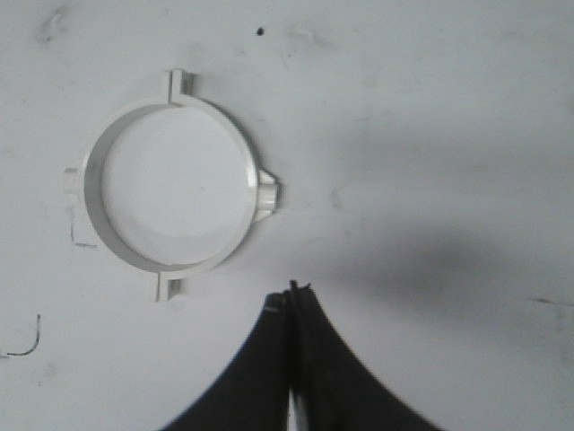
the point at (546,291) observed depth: 28.4 centimetres
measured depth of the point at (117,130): 29.3 centimetres
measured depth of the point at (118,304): 31.5 centimetres
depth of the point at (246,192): 29.8 centimetres
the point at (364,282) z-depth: 29.6 centimetres
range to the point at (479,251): 28.6 centimetres
